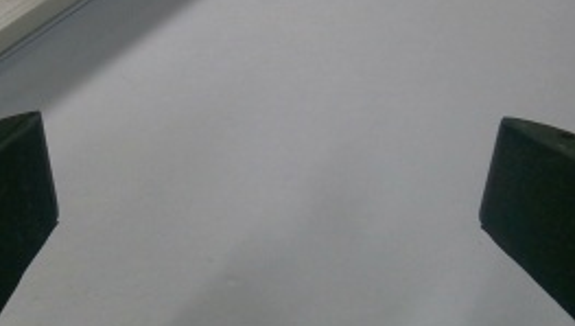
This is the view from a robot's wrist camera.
Please tell me whether the surface at x=519, y=222 or the surface at x=101, y=191 is farther from the camera.
the surface at x=101, y=191
What's the camera's distance to the surface at x=221, y=195?
6.6 in
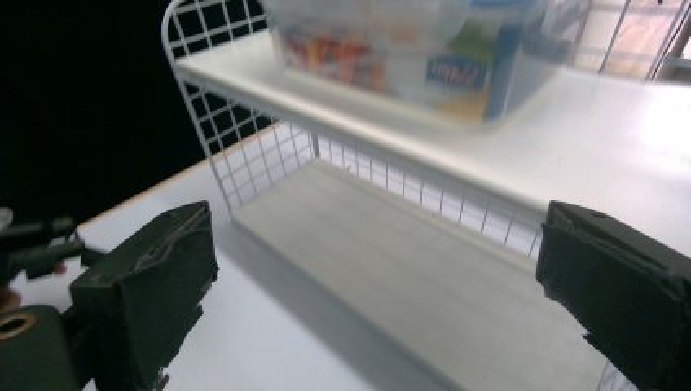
Please tell me whether the surface at x=330, y=144 or the container seen at x=408, y=49 is farther from the camera.
the surface at x=330, y=144
What's the camera's distance to the surface at x=450, y=325?
11.9 in
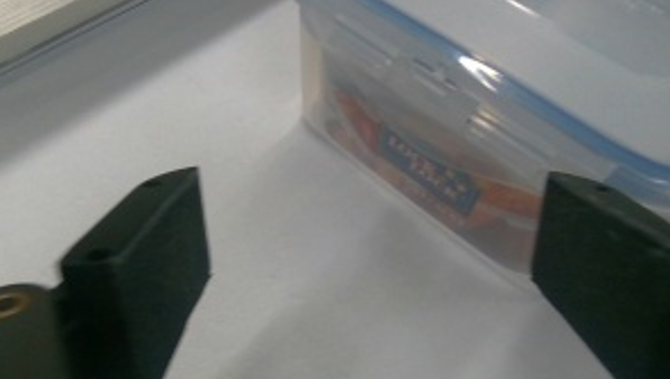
Please tell me whether the surface at x=481, y=80 or the surface at x=113, y=82 is farther from the camera.
the surface at x=113, y=82
What's the camera's distance to the surface at x=267, y=271?
5.9 in
